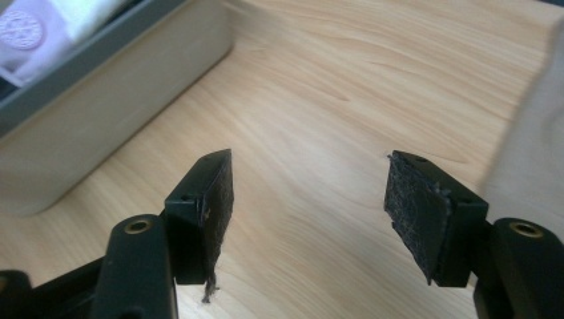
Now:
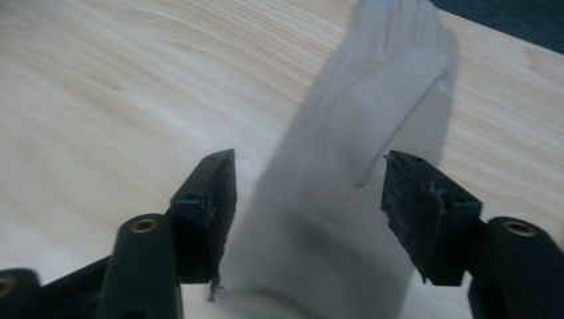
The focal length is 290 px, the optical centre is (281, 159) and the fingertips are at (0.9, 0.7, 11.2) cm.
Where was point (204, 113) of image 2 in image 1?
[421, 123]
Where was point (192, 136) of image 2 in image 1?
[414, 141]
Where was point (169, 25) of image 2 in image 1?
[376, 50]
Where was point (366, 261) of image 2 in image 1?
out of view
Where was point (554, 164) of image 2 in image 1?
out of view
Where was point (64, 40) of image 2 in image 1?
[294, 61]
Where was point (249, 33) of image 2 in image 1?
[448, 57]
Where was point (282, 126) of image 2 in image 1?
[494, 139]
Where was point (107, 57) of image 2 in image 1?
[330, 75]
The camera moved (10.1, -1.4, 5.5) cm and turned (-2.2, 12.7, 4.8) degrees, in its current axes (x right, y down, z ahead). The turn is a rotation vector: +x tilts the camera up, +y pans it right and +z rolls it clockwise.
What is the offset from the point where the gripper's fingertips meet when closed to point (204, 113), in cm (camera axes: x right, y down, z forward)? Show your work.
In image 1: (421, 123)
Lens distortion: small
Without the rotation = (421, 123) rotated by (2.2, -12.7, -4.8) degrees = (345, 106)
Shift in x = 345 - 204 = 141 px
Pixels from centre = 345 - 281 = 64 px
Depth = (focal length * move right - pixels from centre * move ahead) / shift = (290 * 10.1 - 64 * 5.5) / 141 = (2929 - 352) / 141 = 2577 / 141 = 18.3 cm
Right of the camera = (x - centre x) * depth / focal length = (204 - 281) * 18.3 / 290 = -4.9 cm
Down from the camera = (y - centre y) * depth / focal length = (113 - 159) * 18.3 / 290 = -2.9 cm
From the fingertips = (right, down, depth) - fingertips = (-4.9, -2.9, 18.3) - (0.9, 0.7, 11.2) = (-5.8, -3.6, 7.1) cm
Between the fingers? no
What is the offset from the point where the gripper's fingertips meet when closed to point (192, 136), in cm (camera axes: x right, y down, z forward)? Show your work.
In image 1: (414, 141)
Lens distortion: small
Without the rotation = (414, 141) rotated by (2.2, -12.7, -4.8) degrees = (340, 124)
Shift in x = 340 - 192 = 148 px
Pixels from centre = 340 - 281 = 59 px
Depth = (focal length * move right - pixels from centre * move ahead) / shift = (290 * 10.1 - 59 * 5.5) / 148 = (2929 - 324.5) / 148 = 2604.5 / 148 = 17.6 cm
Right of the camera = (x - centre x) * depth / focal length = (192 - 281) * 17.6 / 290 = -5.4 cm
Down from the camera = (y - centre y) * depth / focal length = (136 - 159) * 17.6 / 290 = -1.4 cm
From the fingertips = (right, down, depth) - fingertips = (-5.4, -1.4, 17.6) - (0.9, 0.7, 11.2) = (-6.3, -2.1, 6.4) cm
Between the fingers? no
